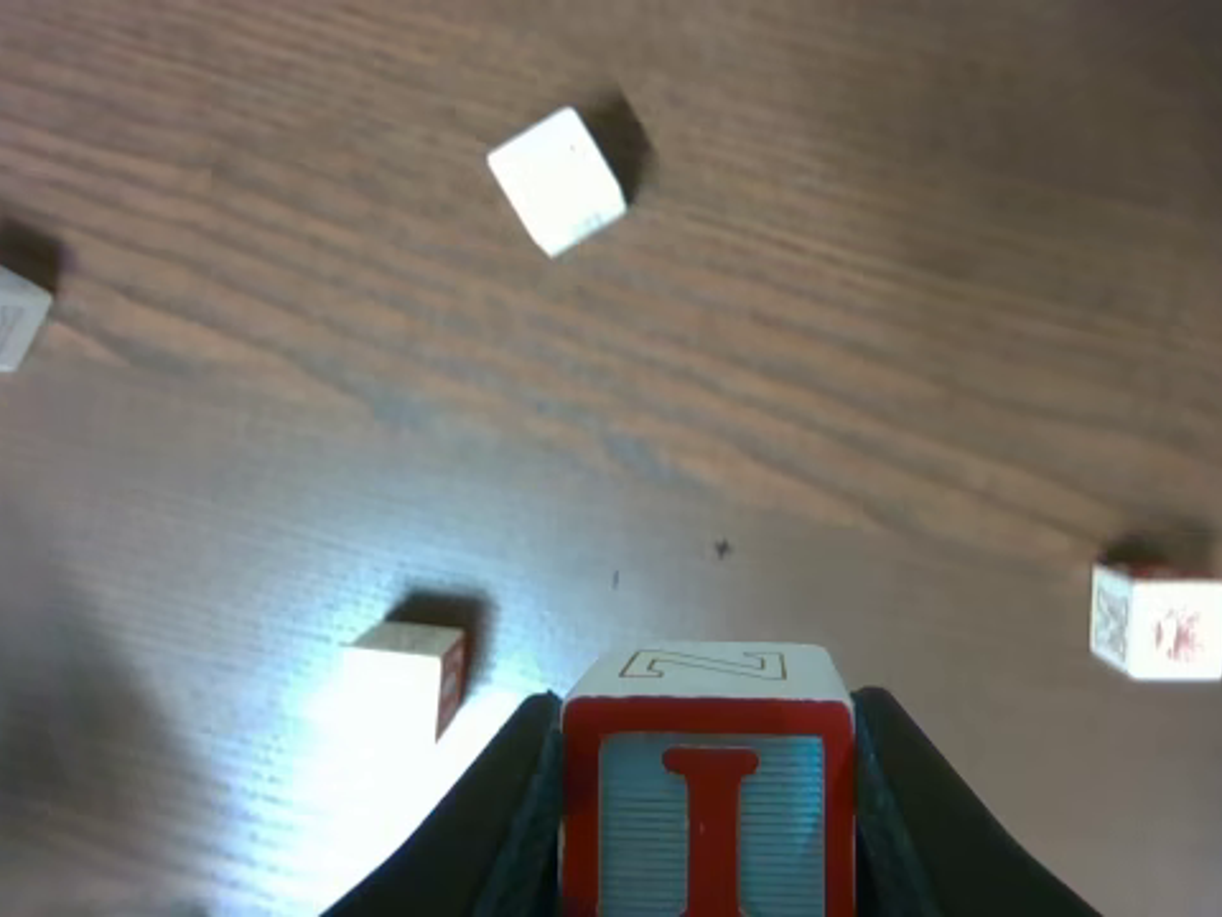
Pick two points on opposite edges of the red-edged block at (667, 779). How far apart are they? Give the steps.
Physical size ~ 2.8 cm
Opposite edges: (566, 779), (851, 779)
Apparent size = 851 - 566 = 285 px
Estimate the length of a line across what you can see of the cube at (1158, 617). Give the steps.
Physical size ~ 3.4 cm
Opposite edges: (1156, 679), (1161, 570)
Apparent size = sqrt((1161 - 1156)**2 + (679 - 570)**2) = 109 px
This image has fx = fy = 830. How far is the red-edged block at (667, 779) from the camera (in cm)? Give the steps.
Depth = focal length * physical size / apparent size = 830 * 2.8 / 285 = 8.2 cm
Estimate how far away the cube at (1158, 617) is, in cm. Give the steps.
Depth = focal length * physical size / apparent size = 830 * 3.4 / 109 = 25.9 cm
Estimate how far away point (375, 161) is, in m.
0.273
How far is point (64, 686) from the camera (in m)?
0.286
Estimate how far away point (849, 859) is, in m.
0.071
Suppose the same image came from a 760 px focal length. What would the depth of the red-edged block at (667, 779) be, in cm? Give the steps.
Depth = focal length * physical size / apparent size = 760 * 2.8 / 285 = 7.5 cm
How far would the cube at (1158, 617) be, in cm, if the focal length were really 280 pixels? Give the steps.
Depth = focal length * physical size / apparent size = 280 * 3.4 / 109 = 8.7 cm
